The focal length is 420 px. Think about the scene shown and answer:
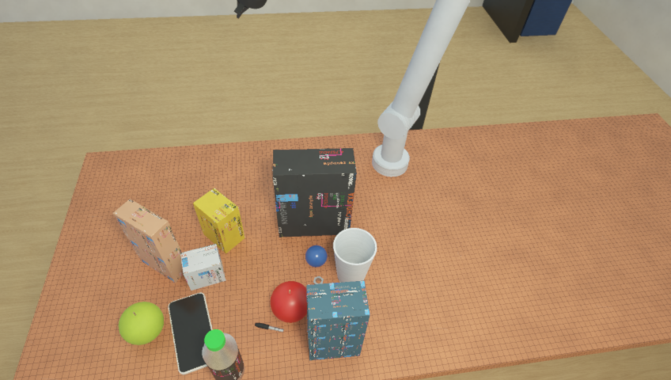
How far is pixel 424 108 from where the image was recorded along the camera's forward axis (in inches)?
88.92

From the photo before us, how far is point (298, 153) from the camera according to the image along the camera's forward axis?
0.836 m

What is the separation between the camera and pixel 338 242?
845 mm

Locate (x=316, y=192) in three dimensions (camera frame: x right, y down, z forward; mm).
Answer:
(-37, 6, 847)

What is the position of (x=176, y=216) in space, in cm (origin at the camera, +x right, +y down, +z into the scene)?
(-36.9, 6.2, 98.4)

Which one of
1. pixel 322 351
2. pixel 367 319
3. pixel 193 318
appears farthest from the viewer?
pixel 193 318

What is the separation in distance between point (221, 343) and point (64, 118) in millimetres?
2367

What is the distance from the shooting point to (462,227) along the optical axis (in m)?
0.998

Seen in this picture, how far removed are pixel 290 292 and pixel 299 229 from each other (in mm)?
182

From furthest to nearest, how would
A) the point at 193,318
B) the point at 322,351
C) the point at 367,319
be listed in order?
the point at 193,318
the point at 322,351
the point at 367,319

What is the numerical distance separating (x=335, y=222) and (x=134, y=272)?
1.429 feet

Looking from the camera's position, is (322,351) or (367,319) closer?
(367,319)

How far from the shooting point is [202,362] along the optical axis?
76.8 centimetres

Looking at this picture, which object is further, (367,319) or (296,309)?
(296,309)

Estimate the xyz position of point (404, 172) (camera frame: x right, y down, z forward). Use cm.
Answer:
(18.0, -4.6, 109.9)

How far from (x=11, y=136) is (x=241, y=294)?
87.78 inches

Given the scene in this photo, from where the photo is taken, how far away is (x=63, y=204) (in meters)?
2.053

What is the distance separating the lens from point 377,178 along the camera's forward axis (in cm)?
108.7

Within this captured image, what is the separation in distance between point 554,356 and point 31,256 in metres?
2.050

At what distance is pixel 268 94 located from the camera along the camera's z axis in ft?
8.754

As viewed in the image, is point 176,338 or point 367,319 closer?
point 367,319

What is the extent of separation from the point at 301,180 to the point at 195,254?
0.261 meters

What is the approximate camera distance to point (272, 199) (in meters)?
1.029
